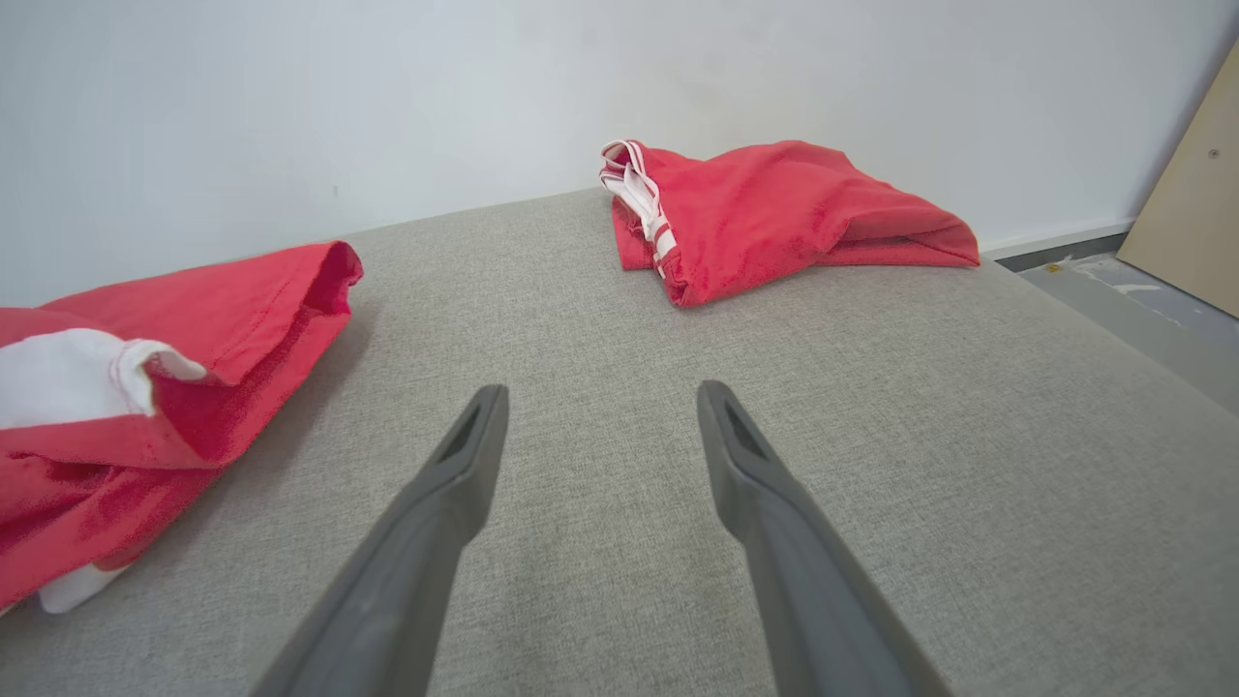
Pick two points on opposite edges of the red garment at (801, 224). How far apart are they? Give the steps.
Physical span ≈ 21.8 cm
Endpoints: (613, 223), (966, 225)
Apparent span = √((966 - 613)² + (225 - 223)²) = 353 px
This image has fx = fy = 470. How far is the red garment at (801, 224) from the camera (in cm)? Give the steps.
Distance from the camera = focal length · physical span / apparent span = 470 · 21.8 / 353 = 29.0 cm
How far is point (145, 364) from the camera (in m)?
0.148
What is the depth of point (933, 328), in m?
0.233
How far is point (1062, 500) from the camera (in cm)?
16.4
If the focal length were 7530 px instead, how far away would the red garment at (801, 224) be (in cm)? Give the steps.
Distance from the camera = focal length · physical span / apparent span = 7530 · 21.8 / 353 = 465.0 cm
